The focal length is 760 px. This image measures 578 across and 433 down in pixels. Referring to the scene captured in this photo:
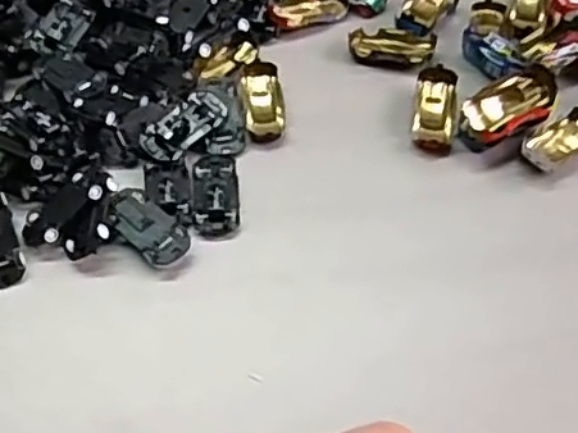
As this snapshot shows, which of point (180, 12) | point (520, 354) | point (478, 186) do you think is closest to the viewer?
point (520, 354)

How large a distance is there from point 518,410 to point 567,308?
7.5 centimetres

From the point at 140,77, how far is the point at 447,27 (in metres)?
0.238

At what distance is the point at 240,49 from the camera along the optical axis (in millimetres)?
580

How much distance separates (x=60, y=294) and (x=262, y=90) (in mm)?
207

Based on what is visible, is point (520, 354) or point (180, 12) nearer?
point (520, 354)

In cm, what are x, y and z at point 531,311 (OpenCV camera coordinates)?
(14.6, 5.8, 46.7)

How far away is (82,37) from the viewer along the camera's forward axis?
576 mm

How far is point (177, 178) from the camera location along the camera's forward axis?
0.507 metres

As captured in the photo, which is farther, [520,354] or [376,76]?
[376,76]

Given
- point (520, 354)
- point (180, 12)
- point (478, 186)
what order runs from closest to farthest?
point (520, 354), point (478, 186), point (180, 12)

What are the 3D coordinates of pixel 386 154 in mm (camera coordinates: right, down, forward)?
(65, -42, 524)

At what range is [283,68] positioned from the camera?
56.1cm

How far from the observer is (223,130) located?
0.529 meters

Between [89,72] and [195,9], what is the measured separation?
0.104m

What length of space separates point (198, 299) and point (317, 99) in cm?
17.6

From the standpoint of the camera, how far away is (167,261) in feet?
1.521

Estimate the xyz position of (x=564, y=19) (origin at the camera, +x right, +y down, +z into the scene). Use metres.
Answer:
(0.196, -0.140, 0.563)

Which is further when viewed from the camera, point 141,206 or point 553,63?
point 553,63

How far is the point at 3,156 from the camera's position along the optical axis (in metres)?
0.496

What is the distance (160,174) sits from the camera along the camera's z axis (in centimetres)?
51.0

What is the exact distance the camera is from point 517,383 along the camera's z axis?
1.455 feet

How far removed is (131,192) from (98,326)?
3.56 inches
